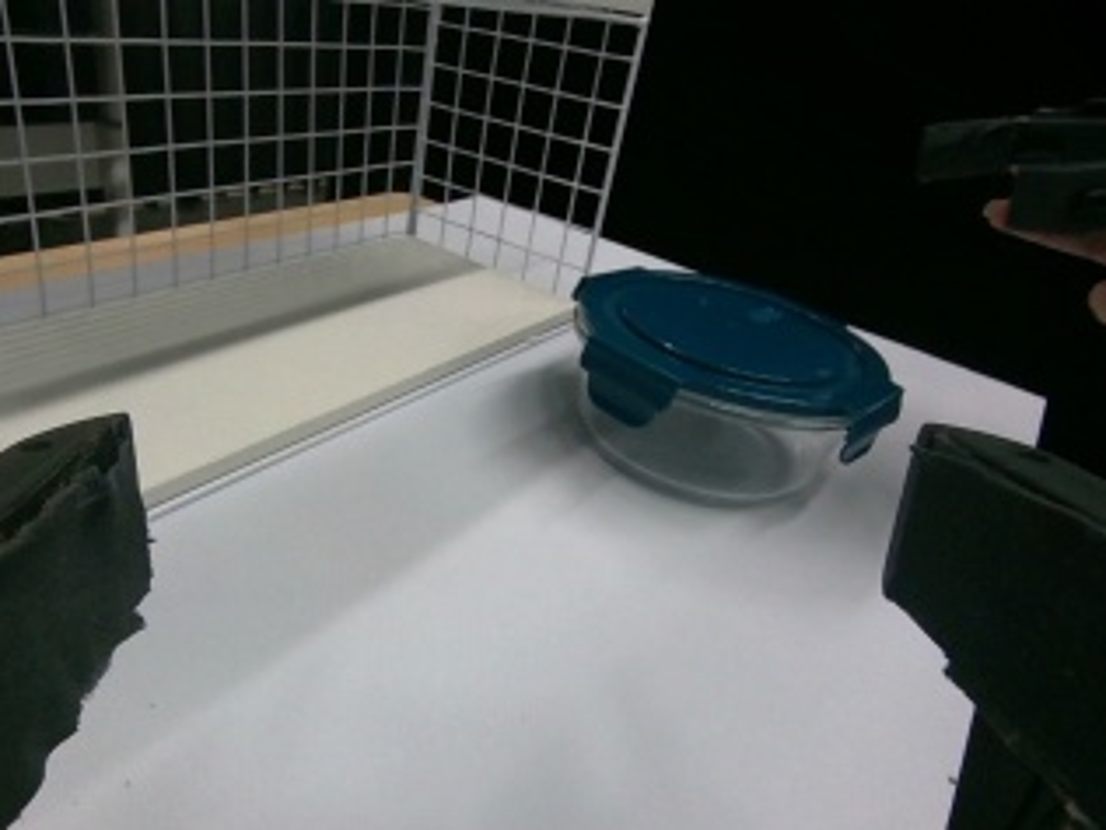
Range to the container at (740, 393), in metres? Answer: Roughly 0.309 m.
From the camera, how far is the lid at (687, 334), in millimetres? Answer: Roughly 346 mm.
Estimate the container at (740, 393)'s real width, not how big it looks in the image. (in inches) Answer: Roughly 5.4 in.
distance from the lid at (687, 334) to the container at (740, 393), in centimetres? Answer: Roughly 4.7 cm.
